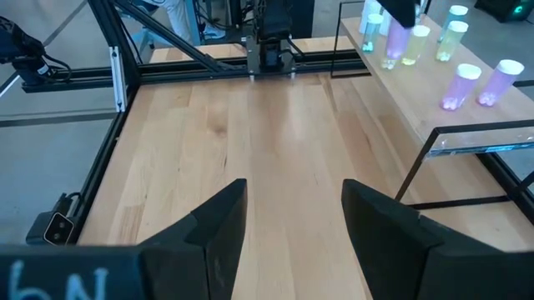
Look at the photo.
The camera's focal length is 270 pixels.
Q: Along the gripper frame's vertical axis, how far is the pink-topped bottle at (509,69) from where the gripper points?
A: Up 3.1 centimetres.
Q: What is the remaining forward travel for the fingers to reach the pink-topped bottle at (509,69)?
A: 26.5 centimetres.
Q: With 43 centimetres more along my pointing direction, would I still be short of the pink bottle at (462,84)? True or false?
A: False.
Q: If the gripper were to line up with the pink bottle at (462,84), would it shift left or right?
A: Right.
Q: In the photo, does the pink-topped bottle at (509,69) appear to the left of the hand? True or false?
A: False.
